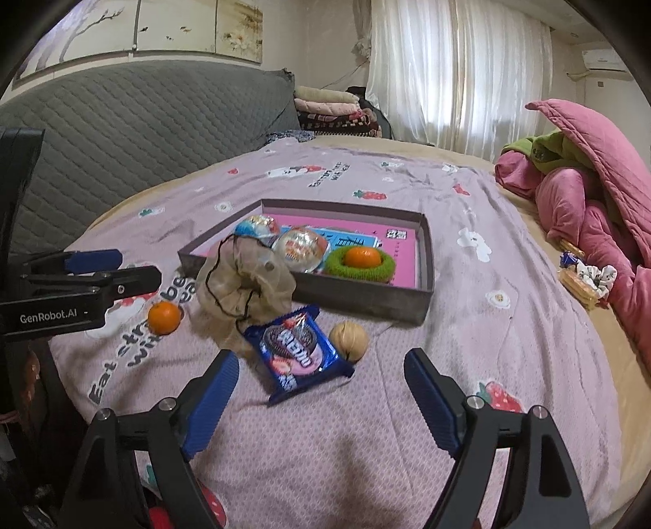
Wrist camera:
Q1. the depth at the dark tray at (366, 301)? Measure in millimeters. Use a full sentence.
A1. In this image, the depth of the dark tray at (366, 301) is roughly 232 mm.

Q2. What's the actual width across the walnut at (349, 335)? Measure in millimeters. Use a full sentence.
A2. A gripper closing on the walnut at (349, 335) needs an opening of about 34 mm.

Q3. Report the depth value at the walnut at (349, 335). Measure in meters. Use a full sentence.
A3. Seen from the camera, the walnut at (349, 335) lies at a depth of 0.192 m.

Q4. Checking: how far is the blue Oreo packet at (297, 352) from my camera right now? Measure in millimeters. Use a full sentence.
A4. The depth of the blue Oreo packet at (297, 352) is 185 mm.

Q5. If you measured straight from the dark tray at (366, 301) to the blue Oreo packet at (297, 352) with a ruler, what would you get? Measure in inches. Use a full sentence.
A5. distance from the dark tray at (366, 301) to the blue Oreo packet at (297, 352) is roughly 3.3 in

